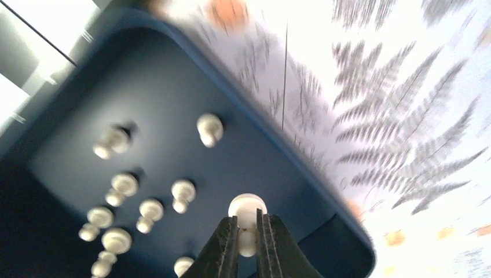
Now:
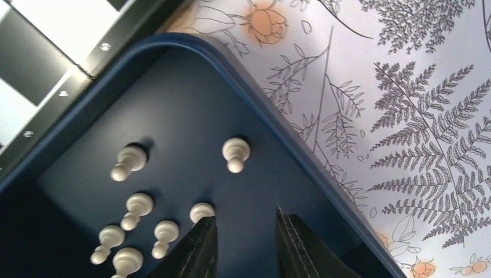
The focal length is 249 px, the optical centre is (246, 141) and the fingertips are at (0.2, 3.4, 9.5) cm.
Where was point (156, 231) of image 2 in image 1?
[141, 209]
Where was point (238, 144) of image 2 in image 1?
[211, 120]
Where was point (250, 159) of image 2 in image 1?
[224, 134]
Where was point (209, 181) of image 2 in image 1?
[188, 158]
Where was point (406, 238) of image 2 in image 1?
[376, 207]
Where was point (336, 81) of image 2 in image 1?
[296, 61]
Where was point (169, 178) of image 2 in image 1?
[151, 156]
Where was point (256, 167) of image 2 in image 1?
[230, 141]
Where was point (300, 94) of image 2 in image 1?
[265, 74]
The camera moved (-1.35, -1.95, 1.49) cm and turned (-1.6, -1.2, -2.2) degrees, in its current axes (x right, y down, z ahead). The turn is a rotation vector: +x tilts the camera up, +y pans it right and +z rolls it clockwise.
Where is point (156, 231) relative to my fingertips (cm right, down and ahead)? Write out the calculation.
Same point in image 1: (141, 209)
Lens distortion: small
Without the rotation = (141, 209) rotated by (1.6, 1.2, 2.2) degrees = (145, 197)
Parallax in y = 197 − 231 = -34 px
Pixels from centre = 197 − 141 = 56 px
Depth = (focal length × move down − pixels from centre × move ahead) / parallax = (249 × (-1.95) − 56 × 1.49) / (-34) = (-485.55 − 83.44) / (-34) = -568.99 / (-34) = 16.7 cm
Right of the camera = (x − centre x) × depth / focal length = (156 − 246) × 16.7 / 249 = -6.0 cm
Down from the camera = (y − centre y) × depth / focal length = (231 − 141) × 16.7 / 249 = 6.0 cm
Offset = (right, down, depth) − fingertips = (-6.0, 6.0, 16.7) − (0.2, 3.4, 9.5) = (-6.2, 2.6, 7.2) cm
Between the fingers? no
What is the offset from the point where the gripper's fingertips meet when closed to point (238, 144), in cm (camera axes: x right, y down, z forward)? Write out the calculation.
Same point in image 1: (211, 120)
Lens distortion: small
Without the rotation = (211, 120) rotated by (1.6, 1.2, 2.2) degrees = (217, 112)
Parallax in y = 112 − 144 = -32 px
Pixels from centre = 112 − 141 = -29 px
Depth = (focal length × move down − pixels from centre × move ahead) / parallax = (249 × (-1.95) − (-29) × 1.49) / (-32) = (-485.55 − (-43.21)) / (-32) = -442.34 / (-32) = 13.8 cm
Right of the camera = (x − centre x) × depth / focal length = (238 − 246) × 13.8 / 249 = -0.4 cm
Down from the camera = (y − centre y) × depth / focal length = (144 − 141) × 13.8 / 249 = 0.2 cm
Offset = (right, down, depth) − fingertips = (-0.4, 0.2, 13.8) − (0.2, 3.4, 9.5) = (-0.6, -3.2, 4.3) cm
Between the fingers? no
